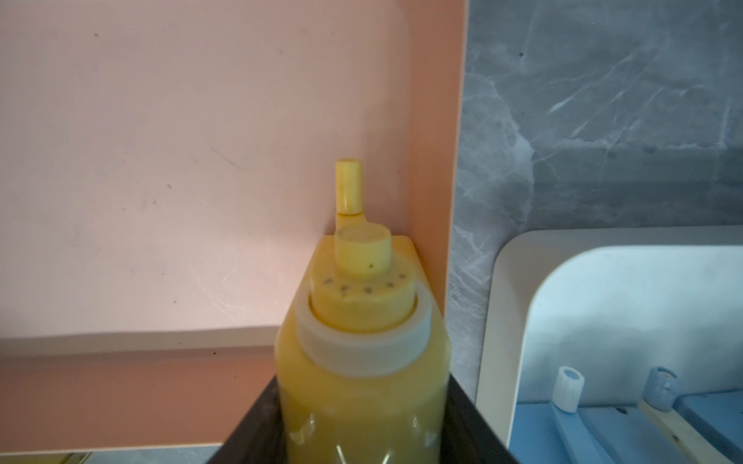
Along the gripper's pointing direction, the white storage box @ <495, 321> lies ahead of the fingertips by 4 centimetres.
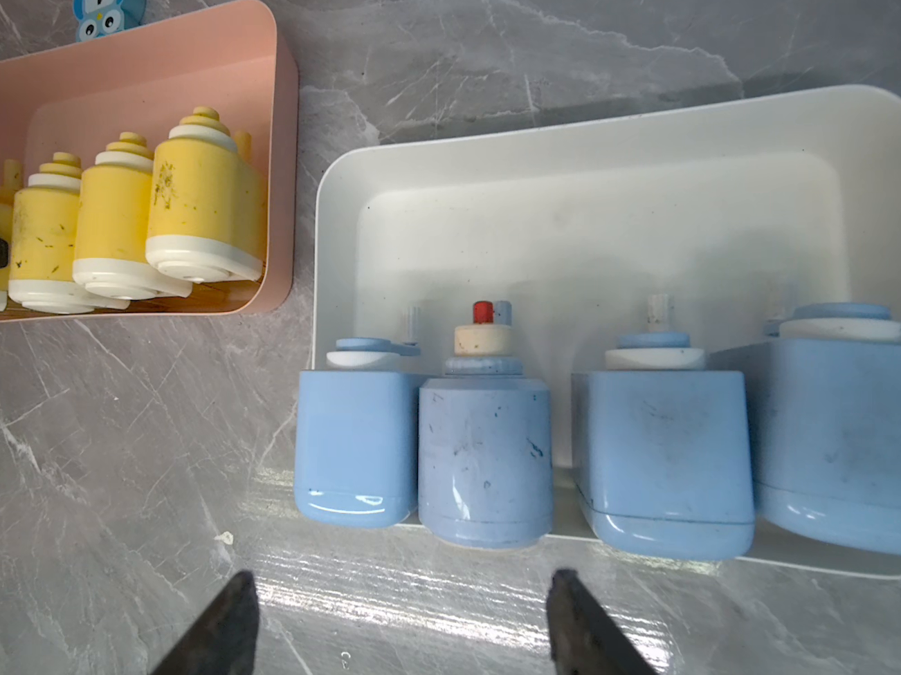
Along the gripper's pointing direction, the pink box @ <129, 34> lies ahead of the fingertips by 31 centimetres.
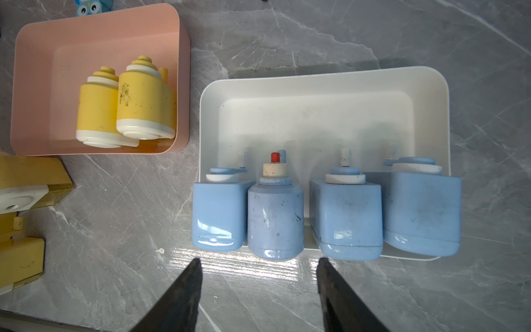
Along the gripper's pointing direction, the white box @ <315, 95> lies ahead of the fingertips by 20 centimetres.
